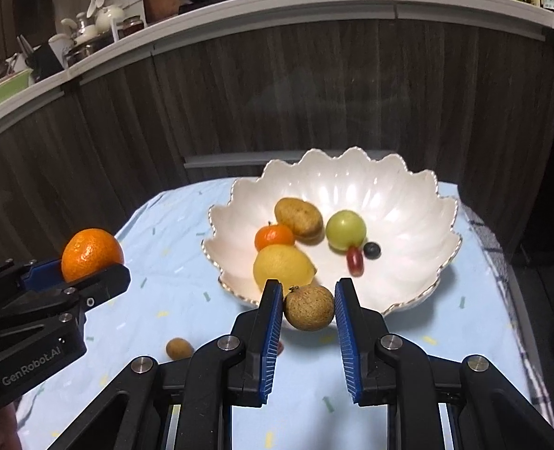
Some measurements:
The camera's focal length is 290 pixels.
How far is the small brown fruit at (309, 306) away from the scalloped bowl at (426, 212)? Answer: 26.0 centimeters
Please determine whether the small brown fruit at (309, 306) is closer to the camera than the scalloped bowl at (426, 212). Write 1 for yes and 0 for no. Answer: 1
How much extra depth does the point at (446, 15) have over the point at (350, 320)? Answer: 29.2 centimeters farther.
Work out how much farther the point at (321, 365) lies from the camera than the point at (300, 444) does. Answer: Close to 5.5 centimeters.
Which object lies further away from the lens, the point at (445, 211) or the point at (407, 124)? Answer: The point at (407, 124) is the farther one.
